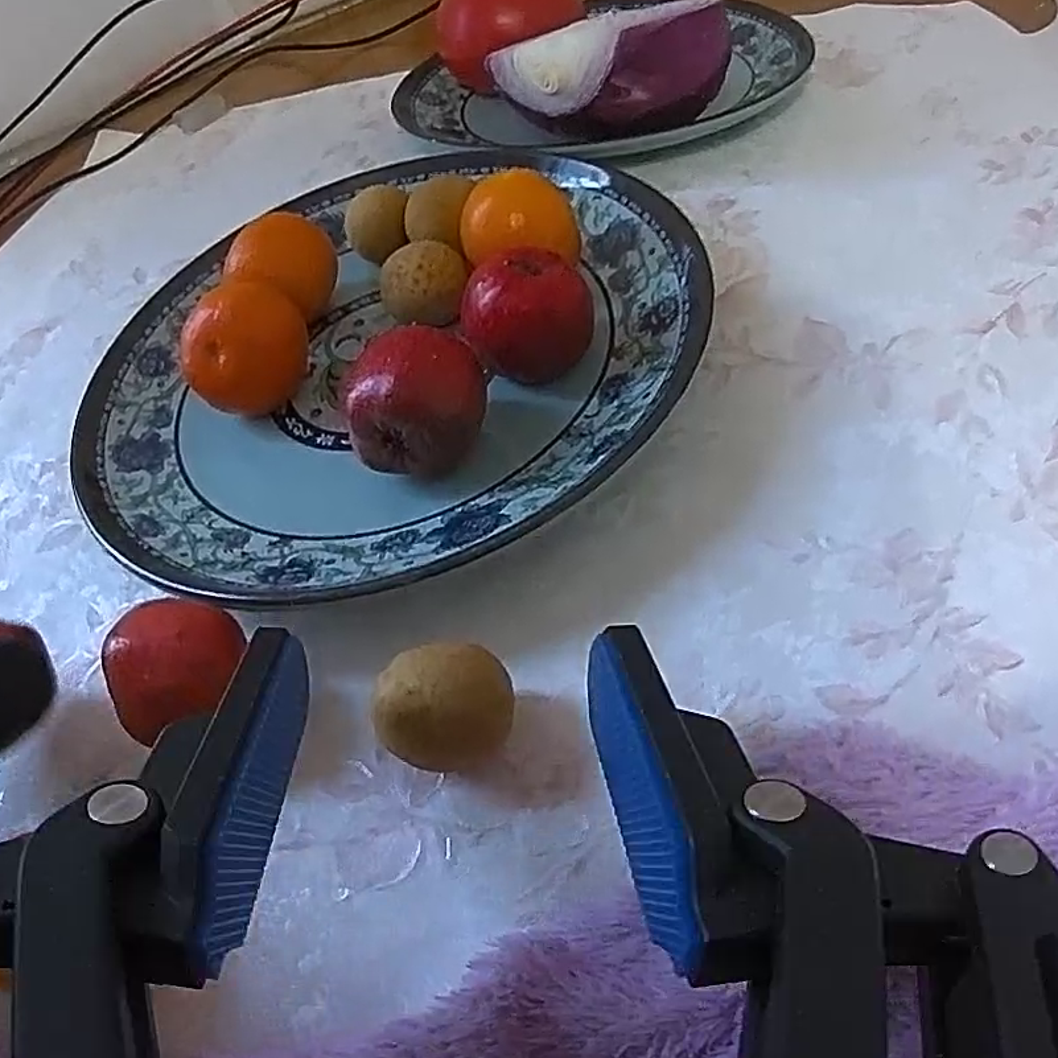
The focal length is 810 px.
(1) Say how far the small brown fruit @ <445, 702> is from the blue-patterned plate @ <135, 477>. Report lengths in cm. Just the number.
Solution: 11.6
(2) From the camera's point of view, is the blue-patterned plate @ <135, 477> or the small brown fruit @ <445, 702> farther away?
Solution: blue-patterned plate
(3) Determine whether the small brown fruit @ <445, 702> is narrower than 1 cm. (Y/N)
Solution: N
